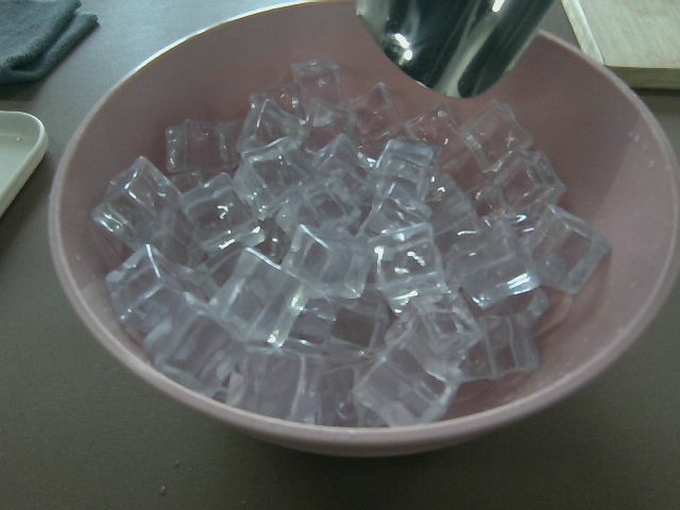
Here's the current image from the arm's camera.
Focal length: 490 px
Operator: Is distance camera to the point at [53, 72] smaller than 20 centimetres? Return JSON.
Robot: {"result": false}
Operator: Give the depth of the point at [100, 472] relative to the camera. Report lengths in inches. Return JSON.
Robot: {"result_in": 7.9}
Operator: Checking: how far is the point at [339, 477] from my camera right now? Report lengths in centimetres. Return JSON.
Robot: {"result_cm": 19.5}
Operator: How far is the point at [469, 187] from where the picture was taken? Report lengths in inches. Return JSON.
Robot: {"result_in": 9.1}
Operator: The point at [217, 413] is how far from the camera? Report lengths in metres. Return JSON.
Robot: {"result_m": 0.114}
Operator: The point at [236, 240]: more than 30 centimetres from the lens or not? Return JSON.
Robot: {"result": false}
